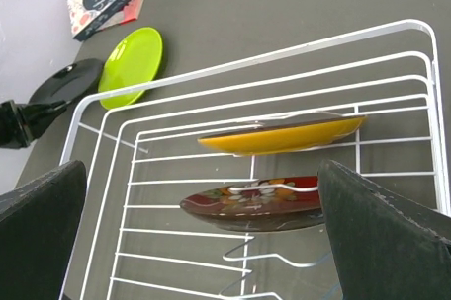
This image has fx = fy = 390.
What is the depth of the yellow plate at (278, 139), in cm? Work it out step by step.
Actual span: about 11.5 cm
Edges: (214, 147), (357, 128)
Span in the image = sqrt((357 - 214)^2 + (147 - 128)^2) = 144 px
Depth = focal length * actual span / span in the image = 390 * 11.5 / 144 = 31.1 cm
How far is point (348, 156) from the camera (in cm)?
38.3
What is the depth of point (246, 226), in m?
0.265
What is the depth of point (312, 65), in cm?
45.2
